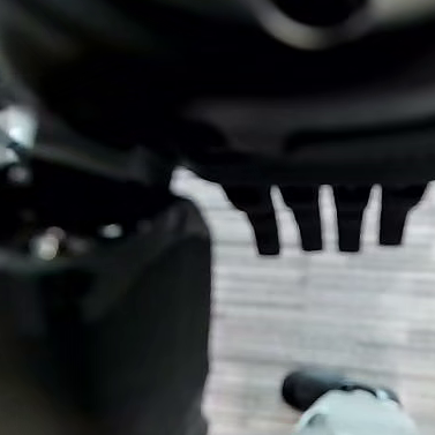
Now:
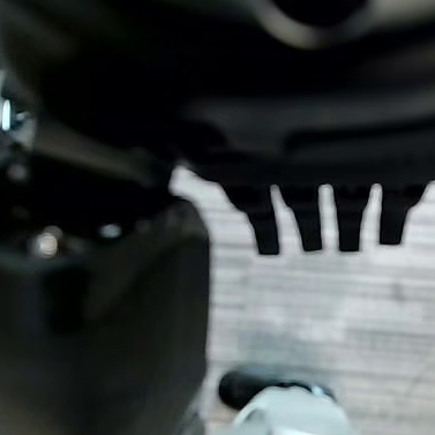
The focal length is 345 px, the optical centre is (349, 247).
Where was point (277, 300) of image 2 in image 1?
[337, 299]
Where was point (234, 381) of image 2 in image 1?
[297, 382]
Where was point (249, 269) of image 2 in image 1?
[309, 269]
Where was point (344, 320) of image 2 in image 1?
[408, 320]
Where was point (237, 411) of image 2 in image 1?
[301, 413]
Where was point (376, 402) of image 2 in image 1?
out of view
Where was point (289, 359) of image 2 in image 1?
[352, 360]
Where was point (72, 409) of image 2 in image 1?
on the gripper
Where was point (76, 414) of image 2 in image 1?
on the gripper
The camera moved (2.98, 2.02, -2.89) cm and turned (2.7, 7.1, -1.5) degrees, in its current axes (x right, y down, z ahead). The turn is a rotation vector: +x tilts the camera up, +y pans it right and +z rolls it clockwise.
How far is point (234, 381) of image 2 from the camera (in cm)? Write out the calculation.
Same point in image 1: (297, 382)
Lens distortion: small
Corrected for the turn = (297, 382) rotated by (-2.7, -7.1, 1.5) degrees = (247, 403)
Disparity in y = 403 − 381 = 22 px
Pixels from centre = 403 − 247 = 156 px
Depth = (focal length × move down − pixels from centre × move ahead) / disparity = (345 × 2.02 − 156 × (-2.89)) / 22 = (696.9 − (-450.84)) / 22 = 1147.74 / 22 = 52.2 cm
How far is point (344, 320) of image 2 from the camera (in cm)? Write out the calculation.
Same point in image 1: (408, 320)
Lens distortion: small
Corrected for the turn = (408, 320) rotated by (-2.7, -7.1, 1.5) degrees = (363, 337)
Disparity in x = 363 − 344 = 19 px
Pixels from centre = 363 − 349 = 14 px
Depth = (focal length × move right − pixels from centre × move ahead) / disparity = (345 × 2.98 − 14 × (-2.89)) / 19 = (1028.1 − (-40.46)) / 19 = 1068.56 / 19 = 56.2 cm
